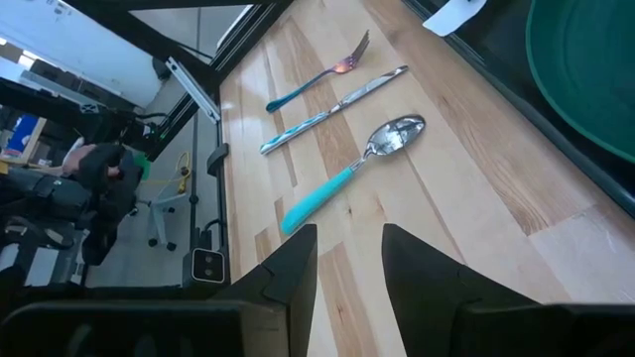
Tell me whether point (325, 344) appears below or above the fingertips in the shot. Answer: below
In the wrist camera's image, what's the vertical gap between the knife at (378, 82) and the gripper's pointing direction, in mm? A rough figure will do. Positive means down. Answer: -32
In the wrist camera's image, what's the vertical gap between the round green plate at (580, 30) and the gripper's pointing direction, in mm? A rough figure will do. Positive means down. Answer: -75
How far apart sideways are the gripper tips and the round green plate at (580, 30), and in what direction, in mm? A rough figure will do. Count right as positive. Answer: 163
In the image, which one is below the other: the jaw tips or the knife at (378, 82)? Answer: the jaw tips
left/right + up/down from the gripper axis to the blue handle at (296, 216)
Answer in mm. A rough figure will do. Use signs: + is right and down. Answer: [-36, 104]
